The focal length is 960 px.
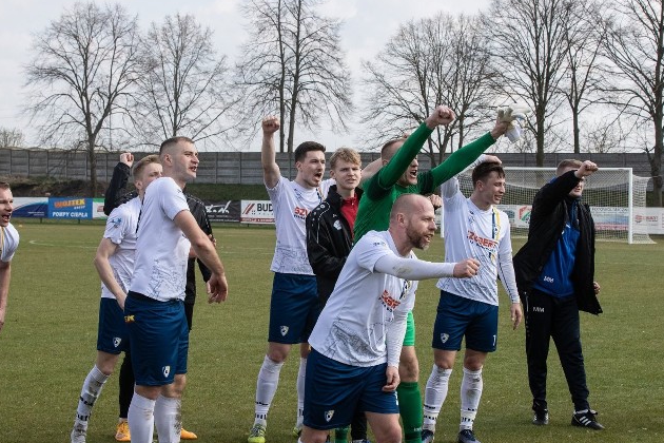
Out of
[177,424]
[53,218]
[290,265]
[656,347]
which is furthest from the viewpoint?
[53,218]

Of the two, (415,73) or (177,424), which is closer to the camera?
(177,424)

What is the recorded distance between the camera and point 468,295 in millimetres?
7739

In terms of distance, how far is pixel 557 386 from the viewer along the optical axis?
33.2ft

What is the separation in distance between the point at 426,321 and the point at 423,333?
4.68 ft

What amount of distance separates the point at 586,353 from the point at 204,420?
5552mm

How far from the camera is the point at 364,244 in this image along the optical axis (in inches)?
213

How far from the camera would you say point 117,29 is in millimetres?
65949

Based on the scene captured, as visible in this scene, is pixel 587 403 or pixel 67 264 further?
pixel 67 264

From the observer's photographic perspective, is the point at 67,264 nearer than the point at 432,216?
No

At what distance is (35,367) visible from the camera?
10728mm

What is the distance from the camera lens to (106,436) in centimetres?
790

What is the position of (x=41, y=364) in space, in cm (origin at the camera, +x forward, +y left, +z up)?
(1091, 332, -164)

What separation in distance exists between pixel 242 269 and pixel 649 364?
14.0 meters

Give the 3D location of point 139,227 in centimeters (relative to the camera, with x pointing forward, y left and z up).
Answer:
(635, 127, -4)

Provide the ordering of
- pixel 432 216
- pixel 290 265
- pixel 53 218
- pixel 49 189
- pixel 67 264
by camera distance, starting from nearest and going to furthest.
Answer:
pixel 432 216 < pixel 290 265 < pixel 67 264 < pixel 53 218 < pixel 49 189

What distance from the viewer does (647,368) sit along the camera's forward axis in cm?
1097

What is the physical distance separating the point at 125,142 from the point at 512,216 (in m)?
32.2

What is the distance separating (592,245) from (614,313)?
25.0 feet

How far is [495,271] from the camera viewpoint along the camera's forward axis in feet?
26.2

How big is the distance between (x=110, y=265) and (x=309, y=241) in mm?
1694

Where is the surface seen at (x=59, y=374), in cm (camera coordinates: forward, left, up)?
(1031, 295, -166)

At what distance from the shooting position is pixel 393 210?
18.4 ft
